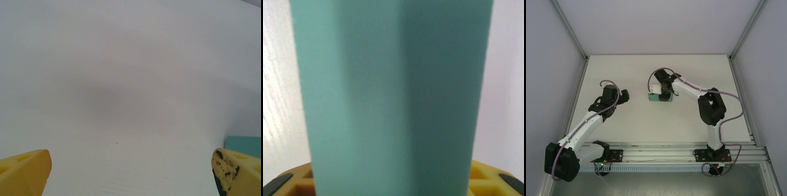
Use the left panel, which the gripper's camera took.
1. Where's the box seen at column 244, row 142 relative to the claw, left or right?
right
2. Is the box seen at column 244, row 142 still farther away than 200 mm along the line the tool tip is pointing? Yes or no?
No.
